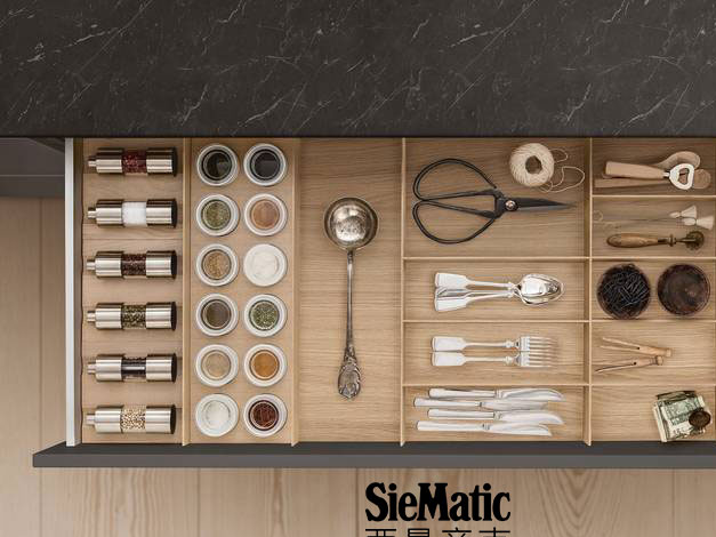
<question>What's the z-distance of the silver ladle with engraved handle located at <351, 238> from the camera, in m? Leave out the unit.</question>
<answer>1.47</answer>
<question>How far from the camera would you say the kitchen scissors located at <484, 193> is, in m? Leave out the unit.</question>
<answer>1.49</answer>
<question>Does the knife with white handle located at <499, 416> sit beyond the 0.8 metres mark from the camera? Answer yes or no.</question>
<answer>Yes.</answer>
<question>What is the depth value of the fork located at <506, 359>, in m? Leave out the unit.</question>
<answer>1.49</answer>
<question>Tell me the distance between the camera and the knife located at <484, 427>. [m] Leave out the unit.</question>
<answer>1.47</answer>
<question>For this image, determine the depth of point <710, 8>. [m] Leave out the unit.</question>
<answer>1.35</answer>
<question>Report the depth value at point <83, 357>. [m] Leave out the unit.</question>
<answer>1.47</answer>
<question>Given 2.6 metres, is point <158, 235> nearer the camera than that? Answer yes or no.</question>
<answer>Yes.</answer>
